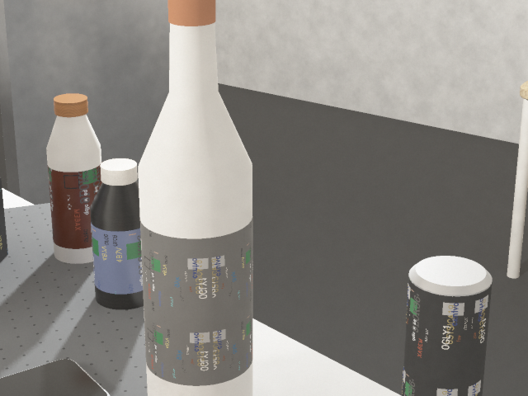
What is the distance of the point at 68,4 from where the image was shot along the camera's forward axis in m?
2.676

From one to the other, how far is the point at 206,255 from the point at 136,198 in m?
0.214

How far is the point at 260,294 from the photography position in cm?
254.9

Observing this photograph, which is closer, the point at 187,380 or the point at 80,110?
the point at 187,380

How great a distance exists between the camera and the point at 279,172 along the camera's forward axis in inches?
128.86

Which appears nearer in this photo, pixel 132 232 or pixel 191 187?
pixel 191 187

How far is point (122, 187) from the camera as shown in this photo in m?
0.929

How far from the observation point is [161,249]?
0.739 metres

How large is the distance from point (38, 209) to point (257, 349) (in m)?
0.364

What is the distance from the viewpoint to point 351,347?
2.329 metres

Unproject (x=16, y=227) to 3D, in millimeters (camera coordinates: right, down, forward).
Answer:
(-246, 29, 1120)

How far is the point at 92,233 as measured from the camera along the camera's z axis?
0.947m

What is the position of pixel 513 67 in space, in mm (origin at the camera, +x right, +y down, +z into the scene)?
(760, -398, 3437)

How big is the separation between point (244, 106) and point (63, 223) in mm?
2846

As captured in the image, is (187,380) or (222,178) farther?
(187,380)

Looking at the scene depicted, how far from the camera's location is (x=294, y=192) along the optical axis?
312.4 centimetres

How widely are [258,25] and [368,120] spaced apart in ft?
1.796
